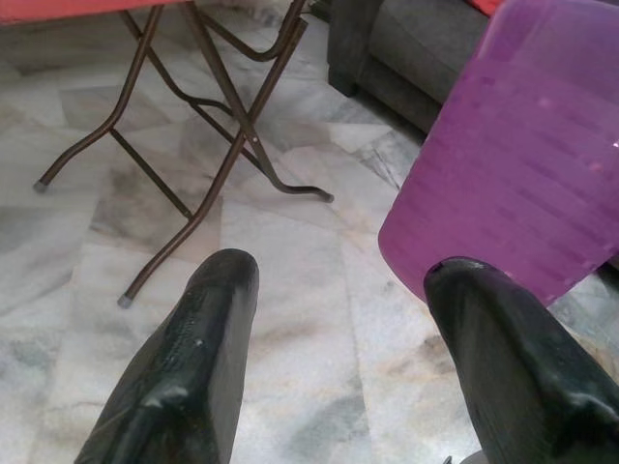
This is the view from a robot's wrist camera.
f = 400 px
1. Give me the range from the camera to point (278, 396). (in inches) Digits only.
31.1
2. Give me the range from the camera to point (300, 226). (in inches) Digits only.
41.9
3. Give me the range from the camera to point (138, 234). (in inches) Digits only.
37.1
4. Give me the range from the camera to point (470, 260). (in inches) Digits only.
4.2
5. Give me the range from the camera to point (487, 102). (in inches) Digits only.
4.4
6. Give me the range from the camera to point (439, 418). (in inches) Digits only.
32.6
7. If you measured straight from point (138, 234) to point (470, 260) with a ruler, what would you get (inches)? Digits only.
38.0
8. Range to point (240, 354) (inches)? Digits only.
3.1
